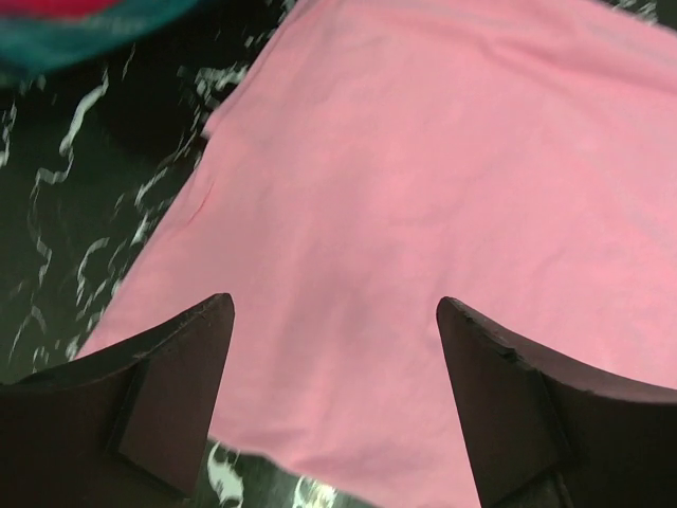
Q1. Need to know the nearer one: the point at [211, 42] or the point at [471, 409]. Reply in plain English.
A1. Looking at the point at [211, 42] and the point at [471, 409], what sits nearer the lens is the point at [471, 409].

Q2. Need to know the nearer one: the point at [470, 43] or the point at [92, 58]. Reply in plain English.
A2. Looking at the point at [470, 43] and the point at [92, 58], what sits nearer the lens is the point at [92, 58].

Q3. depth from camera for the point at [342, 148]
Reply in plain English.
A3. The point at [342, 148] lies at roughly 283mm from the camera.

Q4. Checking: how far is the point at [621, 213] from my camera right now? Reply in plain English.
A4. From the lens, the point at [621, 213] is about 303mm away.

